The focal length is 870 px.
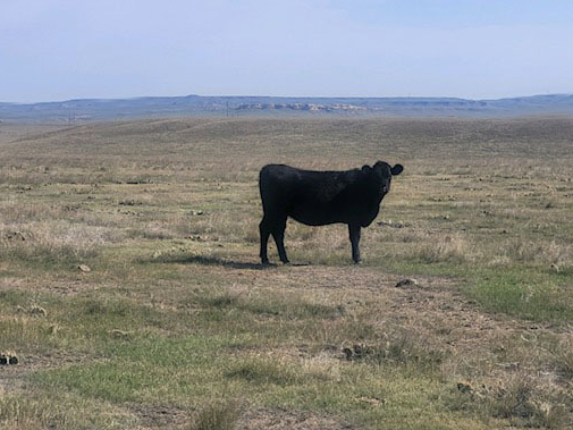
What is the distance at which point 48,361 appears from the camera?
10.0 meters

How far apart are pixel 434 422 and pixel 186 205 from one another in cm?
2212

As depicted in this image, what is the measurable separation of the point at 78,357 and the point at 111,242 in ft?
32.8

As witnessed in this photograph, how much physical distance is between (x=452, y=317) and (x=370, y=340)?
215 centimetres

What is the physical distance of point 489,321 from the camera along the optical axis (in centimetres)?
1240

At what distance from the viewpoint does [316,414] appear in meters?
8.18

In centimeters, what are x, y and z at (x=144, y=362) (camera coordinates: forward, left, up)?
(987, 160, -167)

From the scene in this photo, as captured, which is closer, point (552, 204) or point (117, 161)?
point (552, 204)

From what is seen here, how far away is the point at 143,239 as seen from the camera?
20728 mm

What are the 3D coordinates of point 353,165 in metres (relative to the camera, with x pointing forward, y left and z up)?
(56.74, -4.39, 3.27)

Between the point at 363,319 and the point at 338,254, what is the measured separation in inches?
263

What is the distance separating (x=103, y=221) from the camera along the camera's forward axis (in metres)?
23.3

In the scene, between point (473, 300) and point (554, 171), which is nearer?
point (473, 300)

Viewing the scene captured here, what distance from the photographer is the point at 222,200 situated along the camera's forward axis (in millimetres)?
31708

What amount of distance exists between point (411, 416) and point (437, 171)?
41336mm

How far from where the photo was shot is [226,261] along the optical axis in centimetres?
1770

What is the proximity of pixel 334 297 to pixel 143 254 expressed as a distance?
5.84 m

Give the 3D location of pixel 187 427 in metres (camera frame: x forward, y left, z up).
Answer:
(7.57, 0.85, -1.84)

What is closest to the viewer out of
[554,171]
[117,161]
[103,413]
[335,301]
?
[103,413]

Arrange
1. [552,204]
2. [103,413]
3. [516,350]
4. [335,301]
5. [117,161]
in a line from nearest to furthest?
1. [103,413]
2. [516,350]
3. [335,301]
4. [552,204]
5. [117,161]

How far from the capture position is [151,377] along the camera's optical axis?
923 cm

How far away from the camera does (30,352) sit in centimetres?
1038
